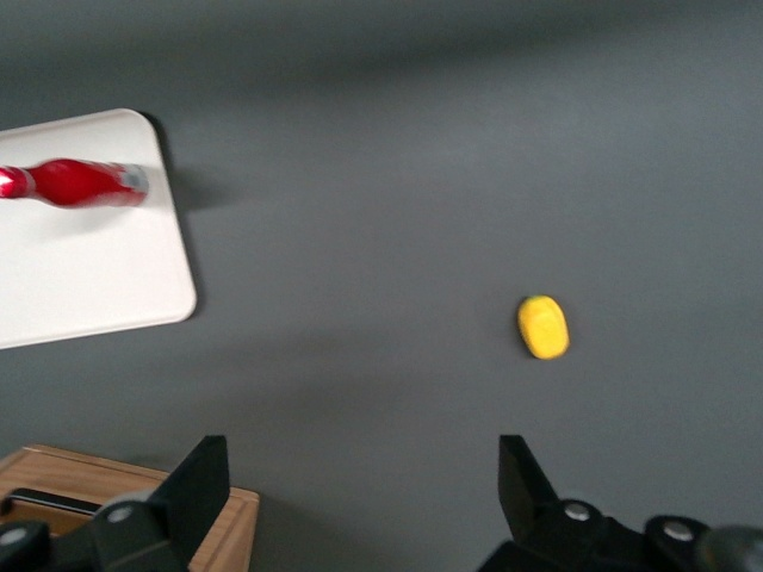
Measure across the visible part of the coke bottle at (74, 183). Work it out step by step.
True size ~ 4.7 cm
Opposite edges: (74, 160), (74, 207)
Size in the image = 207 - 160 = 47 px
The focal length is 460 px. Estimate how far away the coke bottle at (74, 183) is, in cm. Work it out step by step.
Distance = focal length * true size / size in the image = 460 * 4.7 / 47 = 46.0 cm
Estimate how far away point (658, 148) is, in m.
0.536
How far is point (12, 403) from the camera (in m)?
0.628
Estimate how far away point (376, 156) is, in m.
0.548
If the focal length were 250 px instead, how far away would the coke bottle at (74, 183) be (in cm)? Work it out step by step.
Distance = focal length * true size / size in the image = 250 * 4.7 / 47 = 25.0 cm
